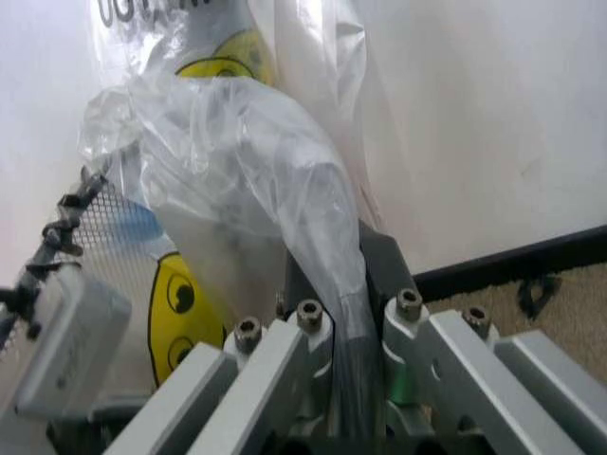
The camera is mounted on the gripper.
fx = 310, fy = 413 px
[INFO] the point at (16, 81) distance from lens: 0.420 metres
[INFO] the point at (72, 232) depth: 0.180 metres
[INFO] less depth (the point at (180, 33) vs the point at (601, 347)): the point at (180, 33)
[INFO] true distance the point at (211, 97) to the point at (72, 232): 0.119 metres
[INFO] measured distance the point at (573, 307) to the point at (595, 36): 0.278 metres
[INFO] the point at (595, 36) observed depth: 0.346 metres
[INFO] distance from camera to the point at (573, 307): 0.447 metres
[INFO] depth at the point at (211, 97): 0.125 metres
